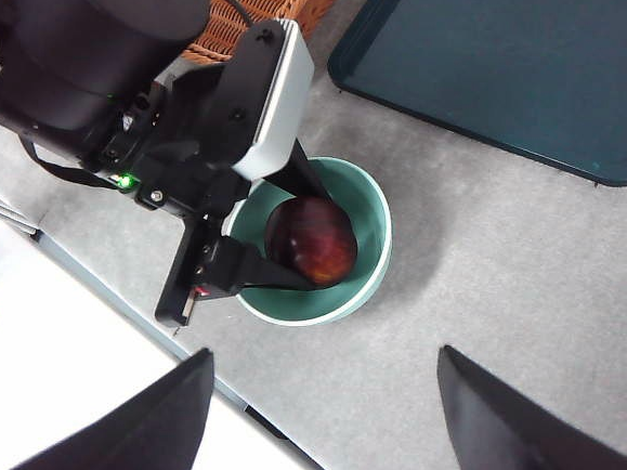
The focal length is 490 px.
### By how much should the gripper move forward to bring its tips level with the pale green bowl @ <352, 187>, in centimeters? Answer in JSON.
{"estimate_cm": 22.5}

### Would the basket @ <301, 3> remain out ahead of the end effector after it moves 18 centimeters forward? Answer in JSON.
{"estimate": true}

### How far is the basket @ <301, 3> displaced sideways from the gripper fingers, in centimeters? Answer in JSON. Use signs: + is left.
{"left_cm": 1.8}

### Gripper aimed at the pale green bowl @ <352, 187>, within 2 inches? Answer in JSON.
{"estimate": true}

